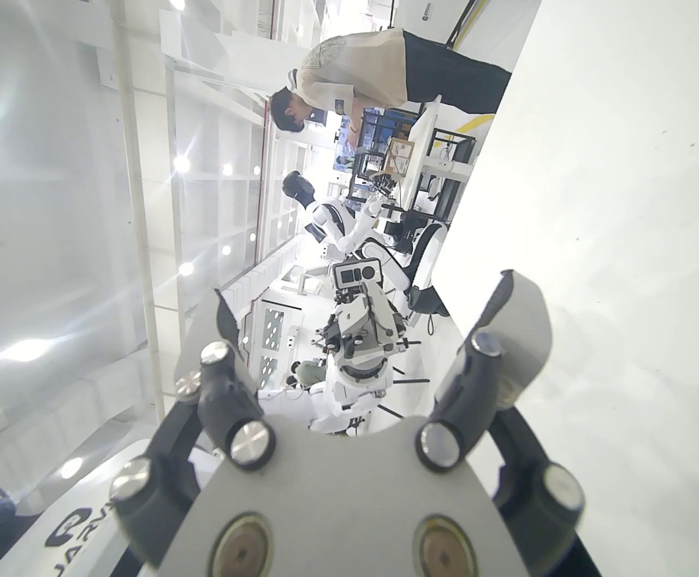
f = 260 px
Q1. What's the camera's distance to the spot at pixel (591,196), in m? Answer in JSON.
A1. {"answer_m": 0.238}

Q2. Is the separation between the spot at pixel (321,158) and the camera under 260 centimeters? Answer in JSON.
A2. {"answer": false}

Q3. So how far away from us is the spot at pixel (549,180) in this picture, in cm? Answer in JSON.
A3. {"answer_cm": 30.0}

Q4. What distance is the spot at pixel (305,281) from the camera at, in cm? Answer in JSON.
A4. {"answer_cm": 561.9}

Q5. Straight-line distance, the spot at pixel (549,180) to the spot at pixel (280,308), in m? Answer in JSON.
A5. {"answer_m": 5.562}

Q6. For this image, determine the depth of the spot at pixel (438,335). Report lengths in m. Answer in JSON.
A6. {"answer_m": 2.279}

